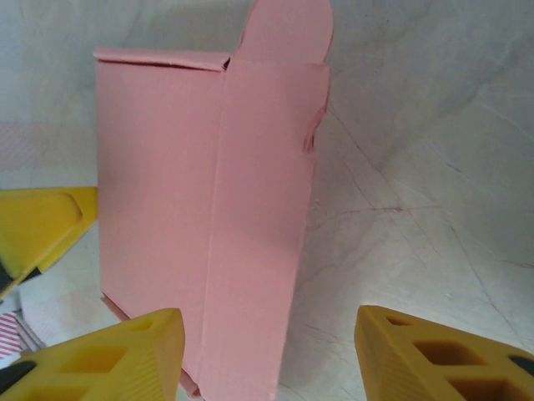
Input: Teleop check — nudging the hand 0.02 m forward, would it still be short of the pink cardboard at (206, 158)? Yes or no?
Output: Yes
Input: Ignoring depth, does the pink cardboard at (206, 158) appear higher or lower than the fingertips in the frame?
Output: Higher
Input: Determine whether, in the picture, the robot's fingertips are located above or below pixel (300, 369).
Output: Above
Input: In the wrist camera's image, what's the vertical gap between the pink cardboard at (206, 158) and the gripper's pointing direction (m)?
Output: 0.031 up
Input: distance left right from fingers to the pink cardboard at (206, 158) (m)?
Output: 0.024 left
